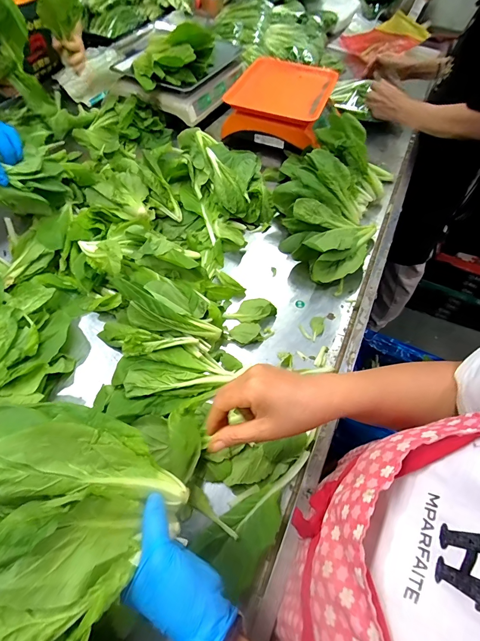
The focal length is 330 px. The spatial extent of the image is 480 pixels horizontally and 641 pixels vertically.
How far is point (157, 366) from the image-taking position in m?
0.490

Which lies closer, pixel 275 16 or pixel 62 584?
pixel 62 584

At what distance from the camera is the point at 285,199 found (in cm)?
64.5

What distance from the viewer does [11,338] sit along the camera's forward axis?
1.534 ft

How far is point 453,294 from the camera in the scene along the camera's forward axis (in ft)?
4.564

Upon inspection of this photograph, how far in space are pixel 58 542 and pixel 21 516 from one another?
41mm

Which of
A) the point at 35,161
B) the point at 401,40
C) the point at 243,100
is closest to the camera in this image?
the point at 35,161

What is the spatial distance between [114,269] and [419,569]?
0.499 meters

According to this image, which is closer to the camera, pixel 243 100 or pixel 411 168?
pixel 411 168

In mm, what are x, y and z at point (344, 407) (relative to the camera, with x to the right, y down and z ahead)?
(100, 84, 314)

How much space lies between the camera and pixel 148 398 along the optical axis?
0.464 meters

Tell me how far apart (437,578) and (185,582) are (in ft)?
0.611

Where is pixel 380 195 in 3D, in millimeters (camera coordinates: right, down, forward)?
(323, -288, 750)

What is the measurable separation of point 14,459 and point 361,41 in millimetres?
1504

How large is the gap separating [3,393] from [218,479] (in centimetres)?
30.9

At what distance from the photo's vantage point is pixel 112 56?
104.1cm

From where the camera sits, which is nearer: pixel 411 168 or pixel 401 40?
pixel 411 168

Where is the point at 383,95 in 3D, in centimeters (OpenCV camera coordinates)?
(35.3, -55.4, 80.0)

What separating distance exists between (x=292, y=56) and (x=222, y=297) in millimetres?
850

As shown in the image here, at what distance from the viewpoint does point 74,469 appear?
0.947ft

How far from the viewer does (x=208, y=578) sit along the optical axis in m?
0.280

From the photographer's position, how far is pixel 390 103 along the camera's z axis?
2.618ft

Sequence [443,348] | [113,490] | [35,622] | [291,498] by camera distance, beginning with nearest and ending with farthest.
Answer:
1. [35,622]
2. [113,490]
3. [291,498]
4. [443,348]
